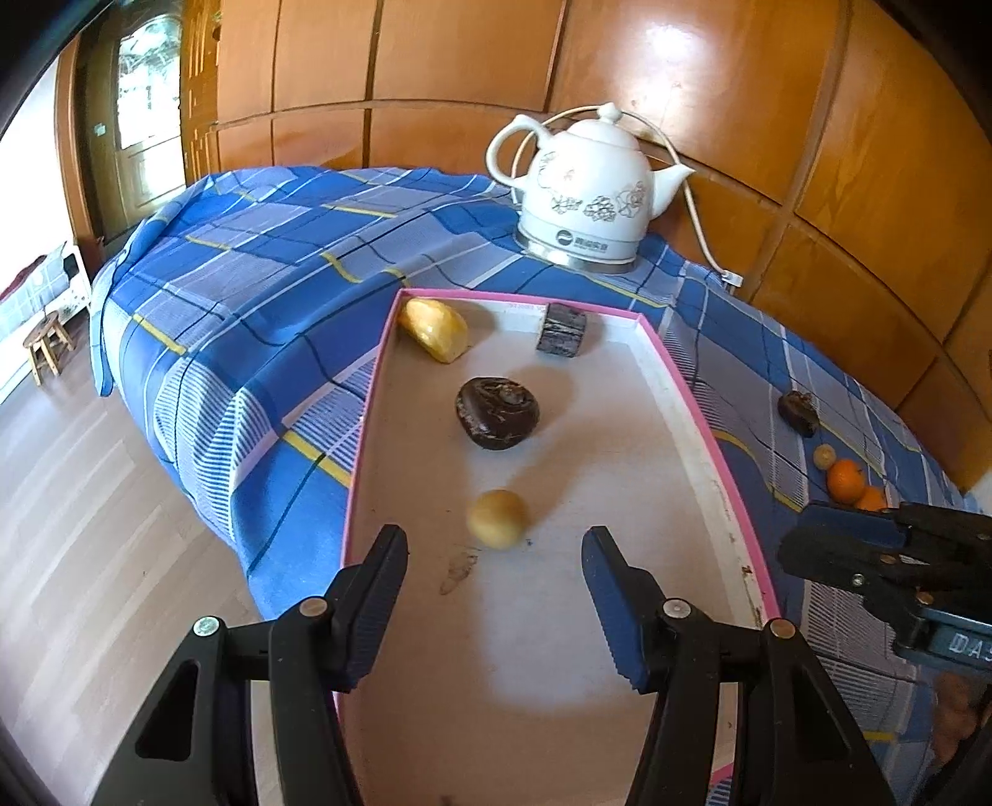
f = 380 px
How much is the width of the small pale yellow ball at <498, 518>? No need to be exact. Roughly 26 millimeters.
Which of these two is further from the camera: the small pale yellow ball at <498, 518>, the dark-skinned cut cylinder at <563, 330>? The dark-skinned cut cylinder.
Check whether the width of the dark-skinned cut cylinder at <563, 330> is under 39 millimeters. Yes.
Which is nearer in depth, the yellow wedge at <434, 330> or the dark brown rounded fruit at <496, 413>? The dark brown rounded fruit.
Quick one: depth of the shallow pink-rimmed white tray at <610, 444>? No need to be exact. Roughly 222 millimeters.
